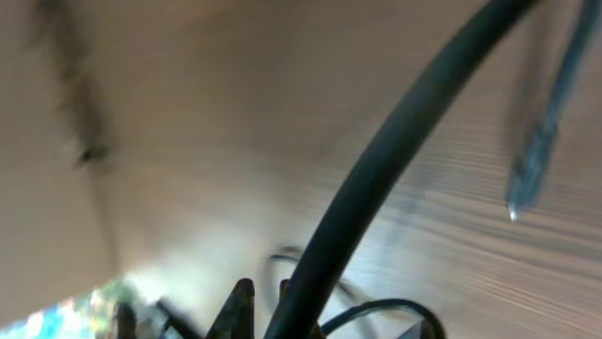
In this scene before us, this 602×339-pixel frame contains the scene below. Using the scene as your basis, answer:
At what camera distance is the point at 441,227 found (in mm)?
237

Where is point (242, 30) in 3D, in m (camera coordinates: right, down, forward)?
(-0.048, -0.112, 0.313)

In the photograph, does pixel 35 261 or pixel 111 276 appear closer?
pixel 35 261

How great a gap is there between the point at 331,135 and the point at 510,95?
118 mm

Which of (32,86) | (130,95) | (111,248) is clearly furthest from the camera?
(111,248)

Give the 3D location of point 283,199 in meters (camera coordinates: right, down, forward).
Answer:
(-0.016, 0.027, 0.347)

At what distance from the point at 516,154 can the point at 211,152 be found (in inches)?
11.81

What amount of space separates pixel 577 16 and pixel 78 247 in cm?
115.8

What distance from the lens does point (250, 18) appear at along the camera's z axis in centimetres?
30.0

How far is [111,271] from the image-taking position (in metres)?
1.089

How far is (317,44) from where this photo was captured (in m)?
0.259

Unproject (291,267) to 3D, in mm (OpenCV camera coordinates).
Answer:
(-9, 92, 373)

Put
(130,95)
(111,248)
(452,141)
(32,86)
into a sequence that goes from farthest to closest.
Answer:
(111,248) > (32,86) > (130,95) > (452,141)

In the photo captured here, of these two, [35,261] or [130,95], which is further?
[35,261]

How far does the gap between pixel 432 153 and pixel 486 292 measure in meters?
0.083

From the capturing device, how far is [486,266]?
0.736ft

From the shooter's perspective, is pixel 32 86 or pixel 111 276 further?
pixel 111 276

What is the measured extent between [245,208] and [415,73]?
23.9 centimetres

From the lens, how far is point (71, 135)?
0.972 meters

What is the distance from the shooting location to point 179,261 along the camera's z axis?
0.623 m

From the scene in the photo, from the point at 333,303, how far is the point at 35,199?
0.932 m

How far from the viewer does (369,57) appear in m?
0.234

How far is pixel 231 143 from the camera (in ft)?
1.254
